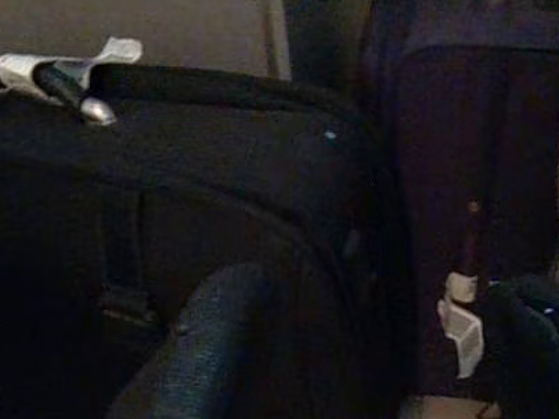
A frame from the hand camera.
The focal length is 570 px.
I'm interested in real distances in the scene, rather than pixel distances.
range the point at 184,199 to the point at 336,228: 12 cm
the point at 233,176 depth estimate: 45 cm
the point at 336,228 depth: 46 cm
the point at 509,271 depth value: 64 cm
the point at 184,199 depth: 43 cm
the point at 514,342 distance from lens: 8 cm
